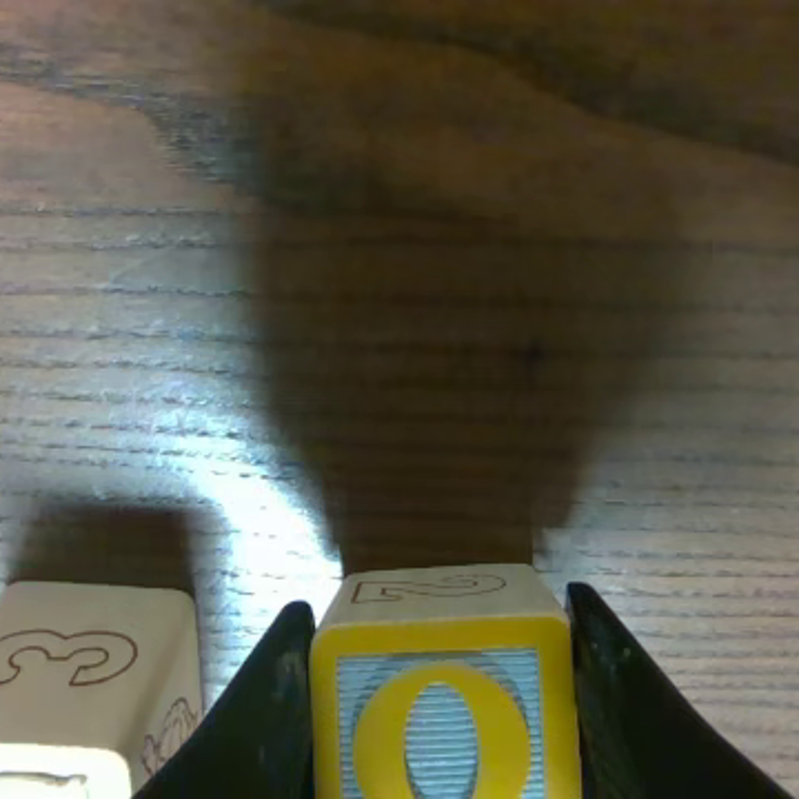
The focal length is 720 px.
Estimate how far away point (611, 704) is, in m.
0.070
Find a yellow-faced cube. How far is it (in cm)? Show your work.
Position in the image: (440, 651)
Opposite edges: (311, 681), (571, 681)
Span in the image = 571 - 311 = 260 px
Physical span ≈ 2.9 cm
Distance = focal length × physical span / span in the image = 720 × 2.9 / 260 = 8.0 cm
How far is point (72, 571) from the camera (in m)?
0.110
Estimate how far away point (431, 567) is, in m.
0.109
